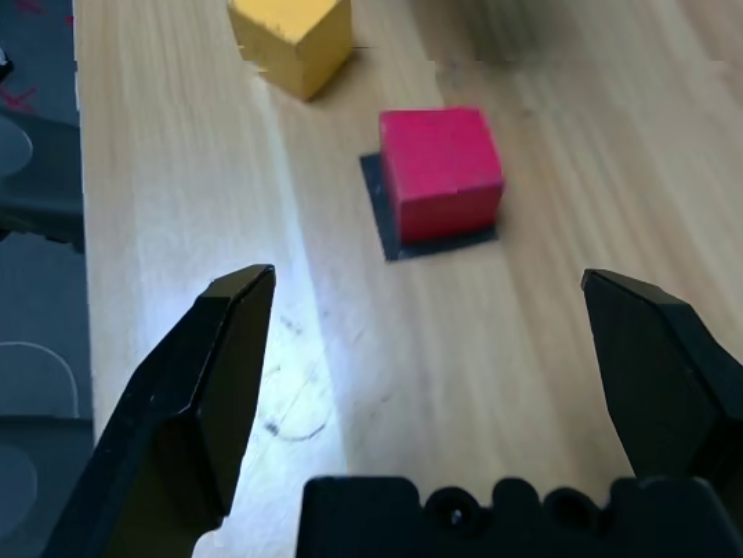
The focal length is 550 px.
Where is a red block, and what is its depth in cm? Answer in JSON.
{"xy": [441, 166], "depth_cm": 20.3}
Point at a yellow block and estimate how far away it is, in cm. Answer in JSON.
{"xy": [290, 14], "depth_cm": 23.5}
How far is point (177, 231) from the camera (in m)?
0.235
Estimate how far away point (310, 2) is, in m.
0.238
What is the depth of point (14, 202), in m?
0.378
